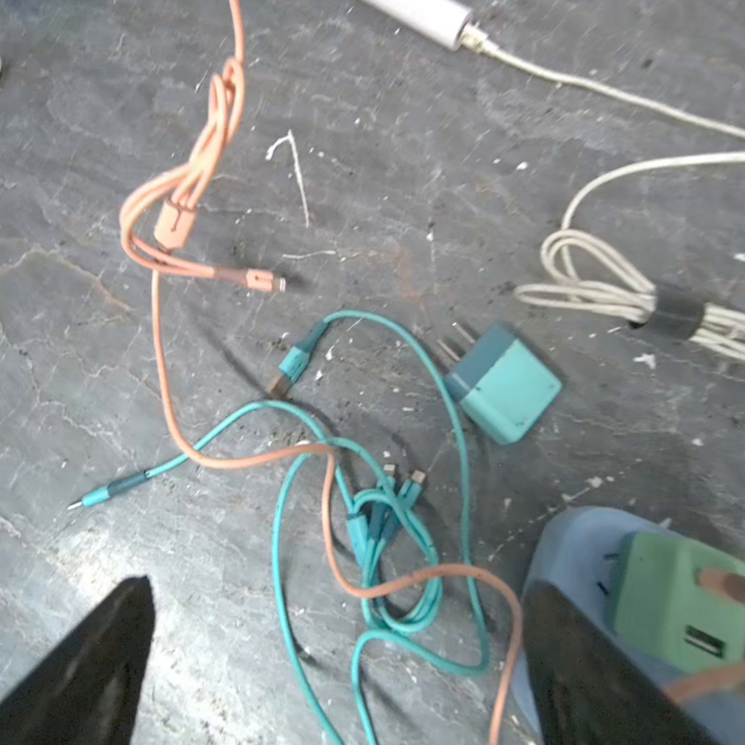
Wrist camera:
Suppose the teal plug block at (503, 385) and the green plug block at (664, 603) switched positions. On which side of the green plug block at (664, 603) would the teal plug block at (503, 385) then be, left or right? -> right
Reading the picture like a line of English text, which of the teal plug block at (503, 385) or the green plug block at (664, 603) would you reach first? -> the teal plug block
